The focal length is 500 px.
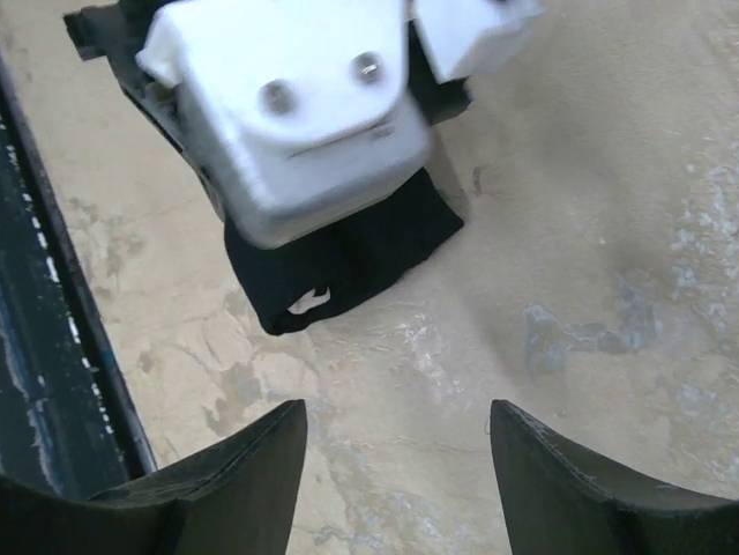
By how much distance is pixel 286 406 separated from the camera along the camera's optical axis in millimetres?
129

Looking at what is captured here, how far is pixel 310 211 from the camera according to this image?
100mm

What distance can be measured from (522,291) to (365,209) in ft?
0.267

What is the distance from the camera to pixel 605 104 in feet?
0.660

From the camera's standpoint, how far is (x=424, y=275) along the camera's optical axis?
238mm

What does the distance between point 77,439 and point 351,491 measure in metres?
0.205

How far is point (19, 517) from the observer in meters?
0.041

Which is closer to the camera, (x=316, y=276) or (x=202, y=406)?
(x=316, y=276)

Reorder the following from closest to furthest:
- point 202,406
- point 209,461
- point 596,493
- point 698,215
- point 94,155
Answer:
1. point 596,493
2. point 209,461
3. point 698,215
4. point 202,406
5. point 94,155

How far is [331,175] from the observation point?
0.327 ft

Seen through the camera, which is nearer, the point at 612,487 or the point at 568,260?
the point at 612,487

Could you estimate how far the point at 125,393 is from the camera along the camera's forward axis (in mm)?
334

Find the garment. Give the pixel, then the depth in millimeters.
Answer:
[349,261], 241 millimeters

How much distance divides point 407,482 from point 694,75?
0.217 meters

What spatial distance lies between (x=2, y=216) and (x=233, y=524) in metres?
0.392

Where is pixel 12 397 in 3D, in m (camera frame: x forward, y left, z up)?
(0.369, 0.253, -0.085)

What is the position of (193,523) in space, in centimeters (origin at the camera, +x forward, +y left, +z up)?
(6.5, 2.3, -3.2)

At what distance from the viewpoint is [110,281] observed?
33.5 centimetres
